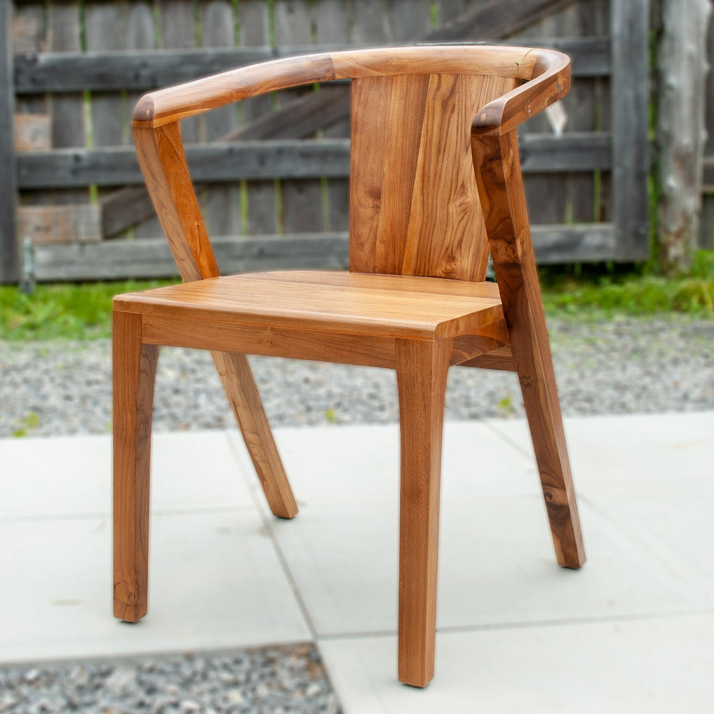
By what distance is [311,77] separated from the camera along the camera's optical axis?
5.05 feet

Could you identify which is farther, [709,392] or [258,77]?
[709,392]

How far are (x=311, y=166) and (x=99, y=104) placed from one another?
0.99 metres

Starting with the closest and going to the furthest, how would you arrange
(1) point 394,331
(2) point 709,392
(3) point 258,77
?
1. (1) point 394,331
2. (3) point 258,77
3. (2) point 709,392

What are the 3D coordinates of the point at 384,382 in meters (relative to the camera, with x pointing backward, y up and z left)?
(-3.08, -0.09, -0.09)

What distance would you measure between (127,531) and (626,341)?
107 inches

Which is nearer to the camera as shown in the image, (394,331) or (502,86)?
(394,331)

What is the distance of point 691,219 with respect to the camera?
4.24 metres

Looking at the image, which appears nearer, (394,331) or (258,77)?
(394,331)

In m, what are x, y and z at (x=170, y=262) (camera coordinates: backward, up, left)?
(-4.14, 0.43, 0.85)

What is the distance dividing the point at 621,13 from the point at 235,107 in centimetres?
179

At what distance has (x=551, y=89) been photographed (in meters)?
1.23

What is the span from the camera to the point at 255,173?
4086 mm

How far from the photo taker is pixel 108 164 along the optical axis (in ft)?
13.3

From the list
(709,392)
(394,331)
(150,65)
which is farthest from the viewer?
(150,65)

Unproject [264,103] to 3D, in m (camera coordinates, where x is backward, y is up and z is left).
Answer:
(-4.14, 1.16, 0.42)

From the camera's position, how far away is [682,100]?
4.13 meters

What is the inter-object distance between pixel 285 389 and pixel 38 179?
1.83 meters

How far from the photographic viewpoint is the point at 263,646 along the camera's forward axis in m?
1.27

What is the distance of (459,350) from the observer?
3.83ft

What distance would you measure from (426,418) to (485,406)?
174cm

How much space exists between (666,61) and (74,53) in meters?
2.67

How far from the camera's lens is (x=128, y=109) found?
4.09 metres
